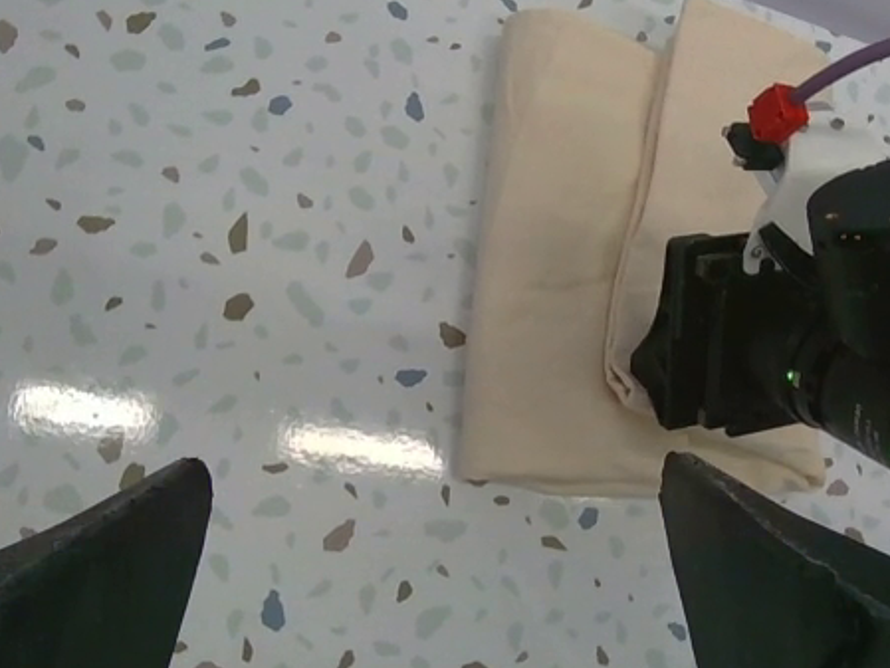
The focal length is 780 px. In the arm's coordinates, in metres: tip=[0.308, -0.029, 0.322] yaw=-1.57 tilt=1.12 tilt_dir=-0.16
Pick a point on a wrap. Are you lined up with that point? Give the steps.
Wrap: pixel (556, 250)
Spot straight below the gripper: (282, 512)
Offset right in the picture ≈ 0.156 m
Offset up in the picture ≈ 0.163 m
Picture right, in the arm's axes = (cos(yaw), sin(yaw)) = (cos(-1.57), sin(-1.57)) = (0.001, -1.000)
Picture up, in the arm's axes = (-sin(yaw), cos(yaw)) = (1.000, 0.001)
Move = offset right × picture right + offset up × picture up = 0.156 × (0.001, -1.000) + 0.163 × (1.000, 0.001) = (0.163, -0.156) m
Goal = tip + move = (0.308, -0.029) + (0.163, -0.156) = (0.471, -0.185) m
Length of the move = √(0.163² + (-0.156)²) = 0.226 m
Lined up (within 0.02 m)? 0.226 ≥ 0.02, so no
